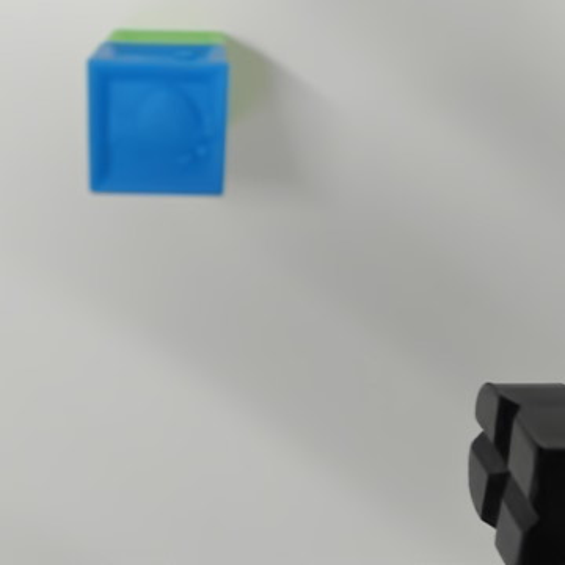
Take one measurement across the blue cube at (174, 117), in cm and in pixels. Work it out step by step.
Real size ≈ 5.2 cm
Edge pixels: (90, 116), (225, 119)
Size in the image = √((225 - 90)² + (119 - 116)²) = 135 px
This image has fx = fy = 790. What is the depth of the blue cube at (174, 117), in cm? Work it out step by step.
Depth = focal length · real size / size in the image = 790 · 5.2 / 135 = 30.4 cm
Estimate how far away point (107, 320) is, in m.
0.443
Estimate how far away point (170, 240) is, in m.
0.430
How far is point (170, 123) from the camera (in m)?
0.307
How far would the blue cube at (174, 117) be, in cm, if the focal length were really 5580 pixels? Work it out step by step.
Depth = focal length · real size / size in the image = 5580 · 5.2 / 135 = 214.9 cm
